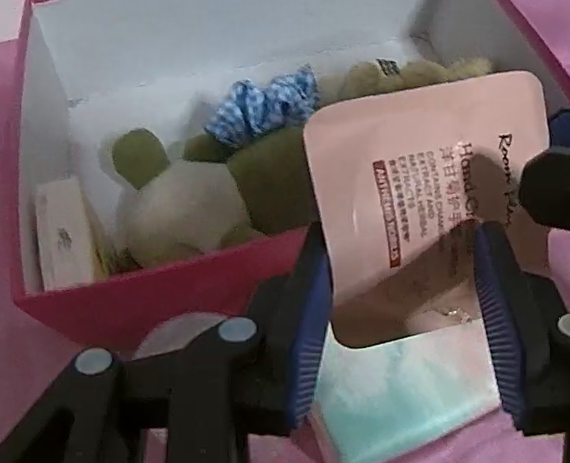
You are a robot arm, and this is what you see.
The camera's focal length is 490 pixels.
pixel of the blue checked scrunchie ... (264,109)
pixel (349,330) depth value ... 5 inches
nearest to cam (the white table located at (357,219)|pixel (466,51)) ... white table not found
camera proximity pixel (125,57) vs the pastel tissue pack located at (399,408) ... the pastel tissue pack located at (399,408)
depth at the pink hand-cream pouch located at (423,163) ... 4 inches
